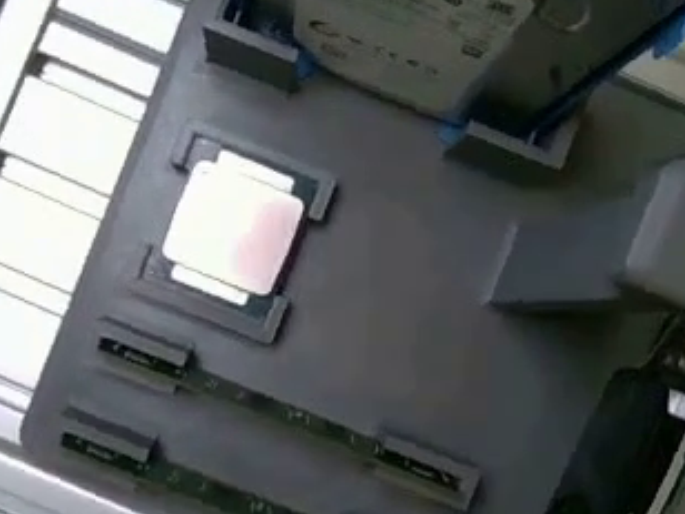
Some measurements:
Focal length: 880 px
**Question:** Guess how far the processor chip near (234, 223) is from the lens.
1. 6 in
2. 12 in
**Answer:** 2

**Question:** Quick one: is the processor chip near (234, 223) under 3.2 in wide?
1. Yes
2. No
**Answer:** 1

